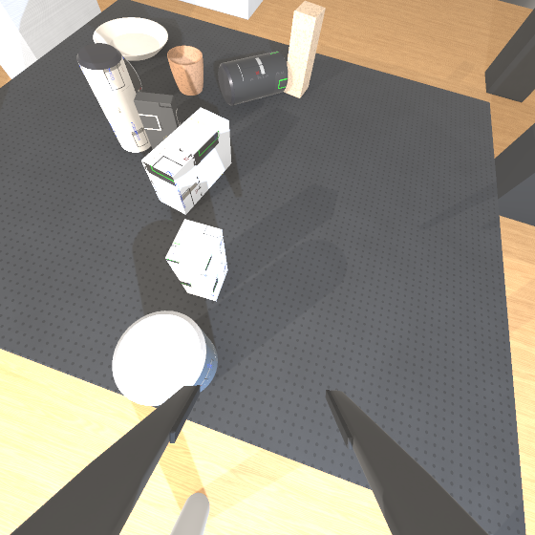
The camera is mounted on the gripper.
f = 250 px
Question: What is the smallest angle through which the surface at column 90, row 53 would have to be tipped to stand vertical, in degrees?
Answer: 90

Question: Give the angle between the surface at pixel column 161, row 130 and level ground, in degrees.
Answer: 90

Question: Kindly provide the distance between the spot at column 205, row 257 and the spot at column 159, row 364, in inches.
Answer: 4.0

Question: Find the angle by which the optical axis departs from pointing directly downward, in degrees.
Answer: 25

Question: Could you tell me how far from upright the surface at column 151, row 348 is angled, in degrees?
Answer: 90

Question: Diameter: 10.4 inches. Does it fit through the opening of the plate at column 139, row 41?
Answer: no

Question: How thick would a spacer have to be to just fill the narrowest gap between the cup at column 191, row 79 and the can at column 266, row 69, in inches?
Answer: 1.2

